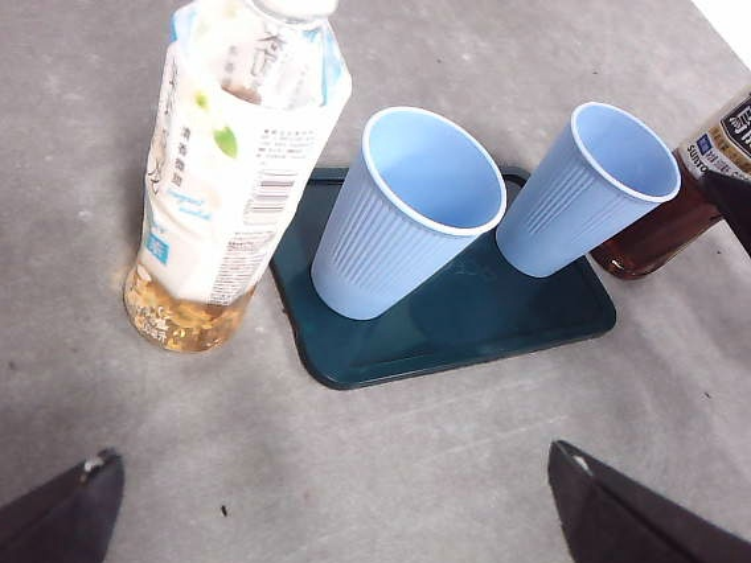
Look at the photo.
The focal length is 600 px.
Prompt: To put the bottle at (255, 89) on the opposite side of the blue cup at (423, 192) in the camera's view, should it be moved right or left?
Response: right

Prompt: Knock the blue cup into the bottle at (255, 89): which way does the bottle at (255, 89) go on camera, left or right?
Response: left

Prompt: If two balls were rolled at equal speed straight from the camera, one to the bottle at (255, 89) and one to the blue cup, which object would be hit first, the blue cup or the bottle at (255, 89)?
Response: the bottle

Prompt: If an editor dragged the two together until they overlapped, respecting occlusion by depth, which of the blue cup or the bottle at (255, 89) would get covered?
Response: the blue cup

